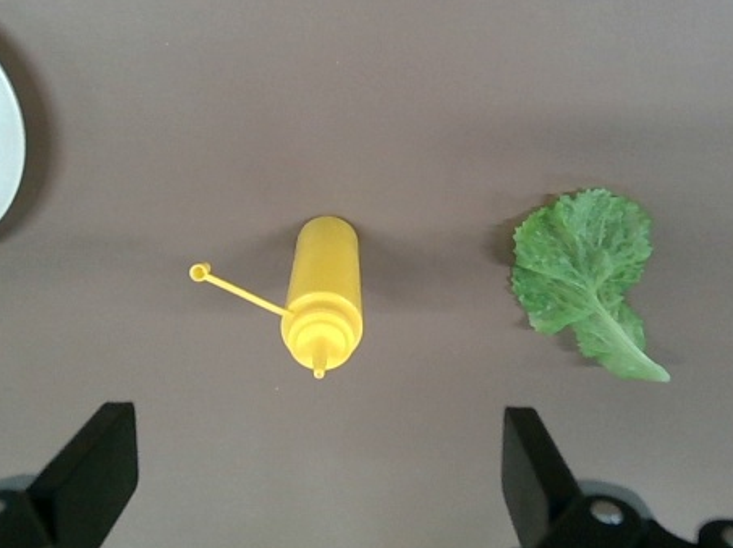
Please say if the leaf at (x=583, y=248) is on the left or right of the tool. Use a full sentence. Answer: The leaf at (x=583, y=248) is positioned to the gripper's right.
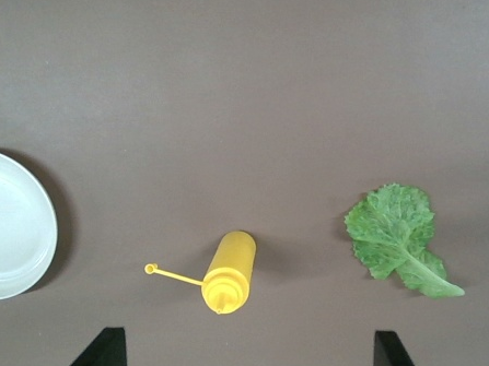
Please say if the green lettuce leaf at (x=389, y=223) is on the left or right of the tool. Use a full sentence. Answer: The green lettuce leaf at (x=389, y=223) is positioned to the gripper's right.
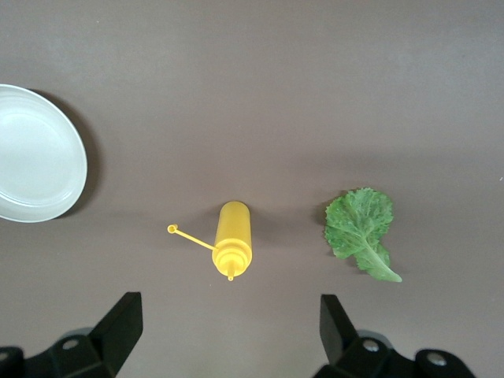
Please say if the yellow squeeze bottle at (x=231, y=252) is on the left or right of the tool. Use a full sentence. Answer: The yellow squeeze bottle at (x=231, y=252) is positioned to the gripper's left.
